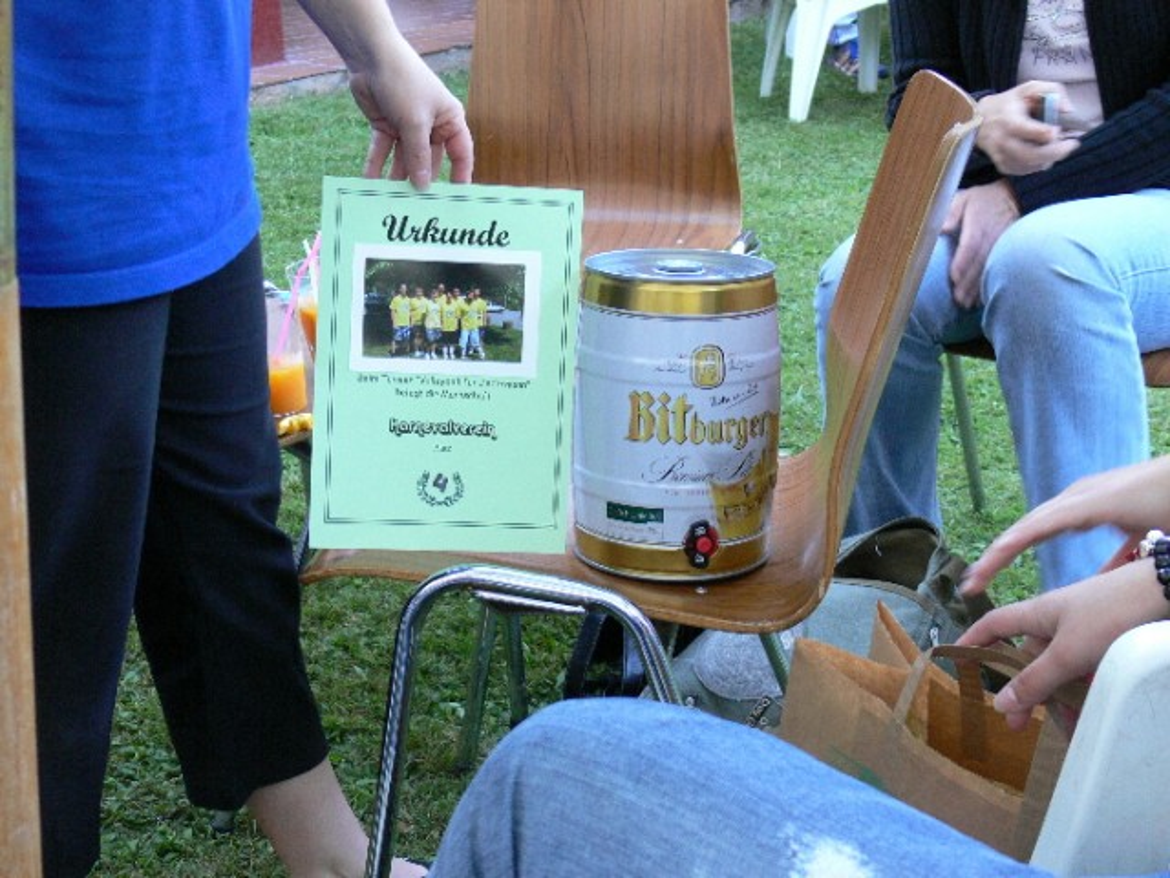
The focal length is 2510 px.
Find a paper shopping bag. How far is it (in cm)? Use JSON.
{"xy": [925, 736], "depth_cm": 183.0}
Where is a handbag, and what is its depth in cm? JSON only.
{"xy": [838, 621], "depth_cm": 243.2}
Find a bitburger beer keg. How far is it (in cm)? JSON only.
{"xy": [675, 412], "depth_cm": 190.7}
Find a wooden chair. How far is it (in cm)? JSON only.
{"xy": [847, 397], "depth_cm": 194.3}
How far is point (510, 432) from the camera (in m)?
1.972
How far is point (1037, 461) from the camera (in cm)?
249.8
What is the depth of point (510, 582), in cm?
187.6
